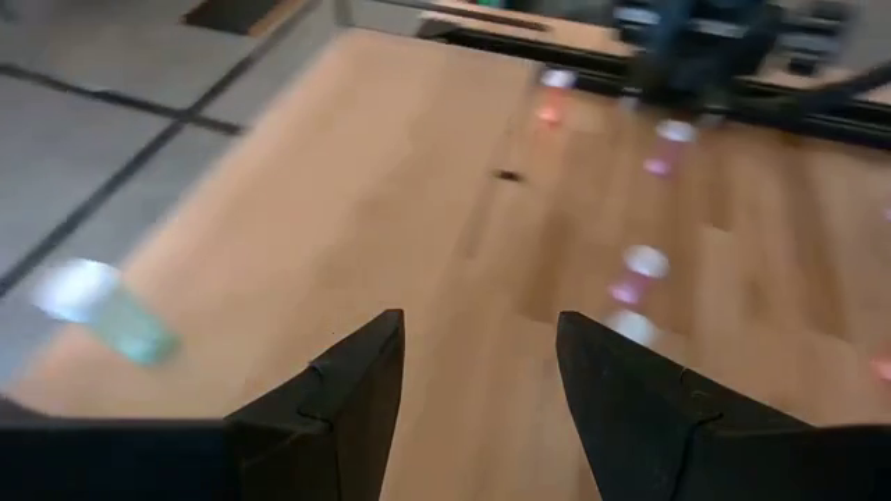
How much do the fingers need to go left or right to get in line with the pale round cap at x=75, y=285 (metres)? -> Left by 0.17 m.
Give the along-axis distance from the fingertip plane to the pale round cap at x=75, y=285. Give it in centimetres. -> ~8 cm.
